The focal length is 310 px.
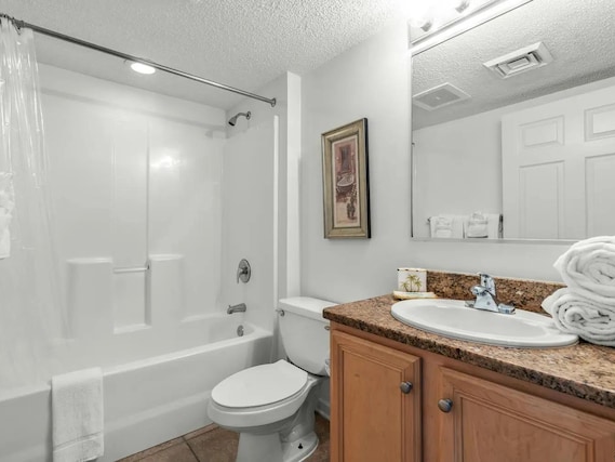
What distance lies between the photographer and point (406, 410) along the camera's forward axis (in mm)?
898

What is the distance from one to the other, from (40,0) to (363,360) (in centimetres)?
209

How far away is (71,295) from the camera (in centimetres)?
207

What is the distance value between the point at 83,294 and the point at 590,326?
2.59m

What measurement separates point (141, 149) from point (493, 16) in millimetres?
2325

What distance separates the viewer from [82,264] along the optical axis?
6.90 feet

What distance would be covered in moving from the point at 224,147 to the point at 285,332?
5.78 feet

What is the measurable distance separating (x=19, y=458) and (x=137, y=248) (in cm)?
136

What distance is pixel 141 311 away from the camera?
2.36 meters

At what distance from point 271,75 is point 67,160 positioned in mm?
1506

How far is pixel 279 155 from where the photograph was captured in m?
2.15

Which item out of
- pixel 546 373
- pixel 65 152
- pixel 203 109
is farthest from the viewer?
pixel 203 109

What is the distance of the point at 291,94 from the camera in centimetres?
212

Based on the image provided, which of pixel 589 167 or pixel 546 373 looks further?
pixel 589 167

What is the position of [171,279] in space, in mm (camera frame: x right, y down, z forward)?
(-1086, 386, 2468)

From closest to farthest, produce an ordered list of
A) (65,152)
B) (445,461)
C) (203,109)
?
1. (445,461)
2. (65,152)
3. (203,109)

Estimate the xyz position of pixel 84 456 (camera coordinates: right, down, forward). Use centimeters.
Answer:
(-100, 101, 138)

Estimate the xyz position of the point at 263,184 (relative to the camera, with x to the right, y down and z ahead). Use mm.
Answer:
(-317, -331, 2221)

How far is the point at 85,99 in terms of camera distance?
84.3 inches

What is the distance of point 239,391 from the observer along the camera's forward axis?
1.45 meters

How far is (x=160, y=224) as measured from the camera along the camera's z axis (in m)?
2.47

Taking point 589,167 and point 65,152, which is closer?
point 589,167
